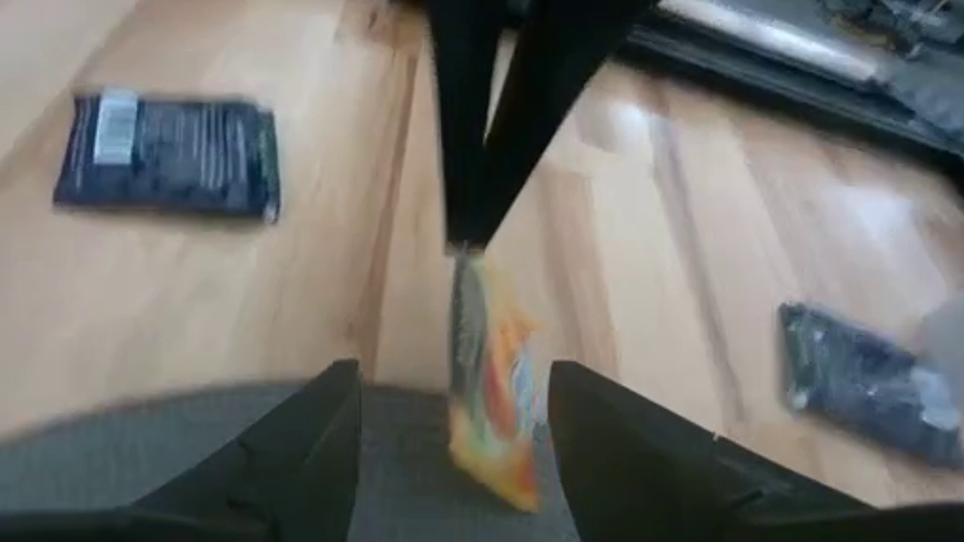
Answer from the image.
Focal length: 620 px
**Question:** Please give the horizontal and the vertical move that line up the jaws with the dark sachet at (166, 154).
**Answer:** 9.6 centimetres to the left, then 2.1 centimetres up

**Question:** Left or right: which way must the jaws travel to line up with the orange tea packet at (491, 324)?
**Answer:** right

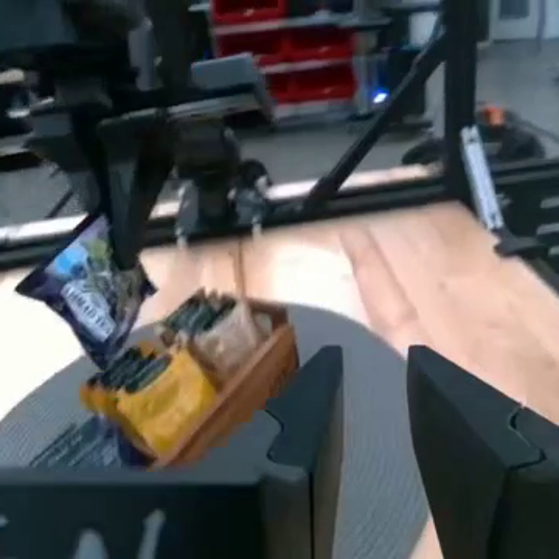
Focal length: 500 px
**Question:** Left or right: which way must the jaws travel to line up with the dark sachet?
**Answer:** left

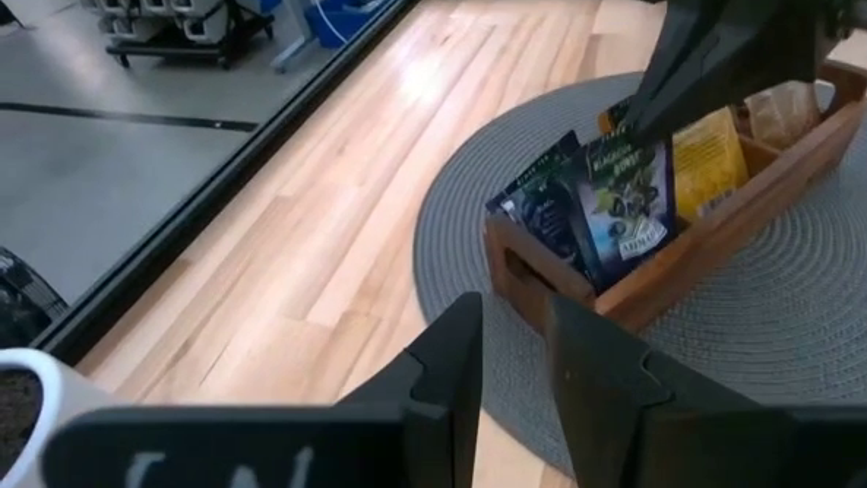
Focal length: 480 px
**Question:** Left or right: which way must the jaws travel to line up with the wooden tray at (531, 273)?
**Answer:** right

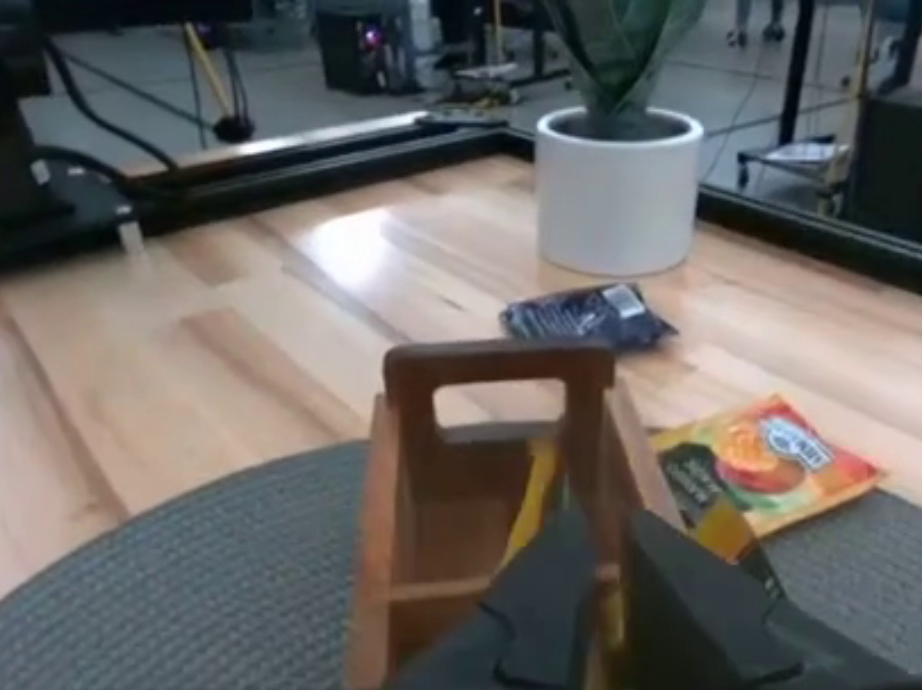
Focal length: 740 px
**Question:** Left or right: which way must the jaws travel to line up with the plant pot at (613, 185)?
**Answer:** right

